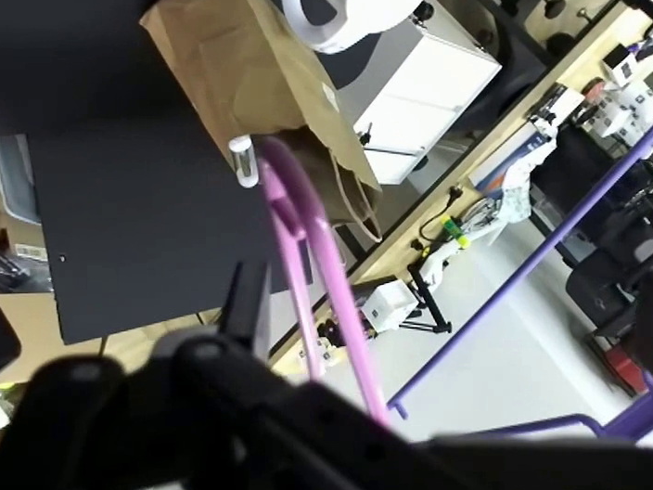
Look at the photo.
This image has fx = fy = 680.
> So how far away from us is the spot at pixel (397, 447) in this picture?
8.7 cm
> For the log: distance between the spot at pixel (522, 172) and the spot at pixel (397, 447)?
203.0 cm
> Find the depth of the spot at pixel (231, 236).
104.7 cm
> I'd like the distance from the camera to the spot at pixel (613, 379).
242.3 cm
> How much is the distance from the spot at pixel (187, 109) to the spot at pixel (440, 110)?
98.2 cm
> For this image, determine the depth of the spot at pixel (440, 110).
182.7 cm
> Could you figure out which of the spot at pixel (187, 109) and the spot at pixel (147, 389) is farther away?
The spot at pixel (187, 109)
